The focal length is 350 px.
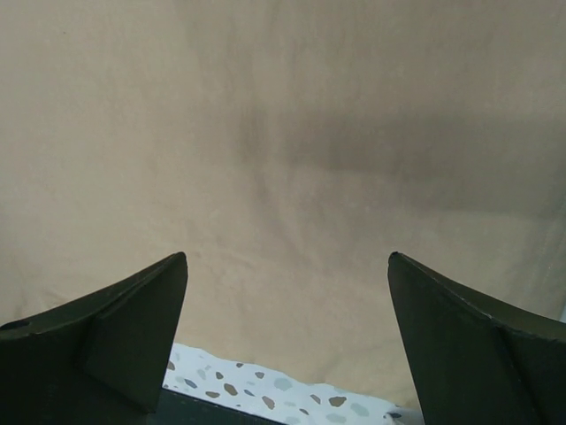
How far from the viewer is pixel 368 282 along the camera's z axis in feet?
0.73

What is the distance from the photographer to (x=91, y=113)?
0.22 m

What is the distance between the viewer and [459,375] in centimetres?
8.7

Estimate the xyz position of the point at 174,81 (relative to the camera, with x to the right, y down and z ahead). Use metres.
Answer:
(-0.064, -0.075, 0.192)

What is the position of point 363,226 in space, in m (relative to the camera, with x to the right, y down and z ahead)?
(0.043, 0.005, 0.201)

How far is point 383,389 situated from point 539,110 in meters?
0.22

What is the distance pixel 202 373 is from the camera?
34.6cm

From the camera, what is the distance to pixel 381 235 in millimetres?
201

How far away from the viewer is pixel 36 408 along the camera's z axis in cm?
6.4

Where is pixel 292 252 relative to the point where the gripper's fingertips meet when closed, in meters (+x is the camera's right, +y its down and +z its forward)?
(0.003, 0.005, 0.079)

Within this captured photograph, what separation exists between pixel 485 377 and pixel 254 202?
0.16m

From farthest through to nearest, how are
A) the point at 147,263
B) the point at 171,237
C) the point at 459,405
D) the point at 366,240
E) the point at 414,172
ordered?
the point at 147,263 → the point at 171,237 → the point at 366,240 → the point at 414,172 → the point at 459,405

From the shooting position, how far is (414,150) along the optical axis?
171mm

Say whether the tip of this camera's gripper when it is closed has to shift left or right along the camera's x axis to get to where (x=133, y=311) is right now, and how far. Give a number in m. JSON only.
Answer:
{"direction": "left", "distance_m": 0.043}

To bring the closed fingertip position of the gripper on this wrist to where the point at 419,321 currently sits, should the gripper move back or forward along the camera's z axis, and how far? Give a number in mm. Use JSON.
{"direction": "back", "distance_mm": 36}

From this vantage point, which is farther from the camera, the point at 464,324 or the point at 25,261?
the point at 25,261

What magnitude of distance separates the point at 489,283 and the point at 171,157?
0.20 meters

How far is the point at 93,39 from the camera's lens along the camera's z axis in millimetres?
194

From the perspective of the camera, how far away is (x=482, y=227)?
180mm

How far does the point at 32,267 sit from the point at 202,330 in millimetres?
192

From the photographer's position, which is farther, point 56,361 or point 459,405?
point 459,405

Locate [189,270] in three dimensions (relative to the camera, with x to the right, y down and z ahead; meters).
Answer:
(-0.078, 0.041, 0.271)

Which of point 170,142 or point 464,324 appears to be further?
point 170,142

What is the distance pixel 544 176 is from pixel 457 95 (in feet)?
0.18

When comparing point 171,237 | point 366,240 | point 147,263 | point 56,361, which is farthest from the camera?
point 147,263

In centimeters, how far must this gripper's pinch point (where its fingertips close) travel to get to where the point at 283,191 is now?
6.7

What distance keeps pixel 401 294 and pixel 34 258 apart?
0.35 m
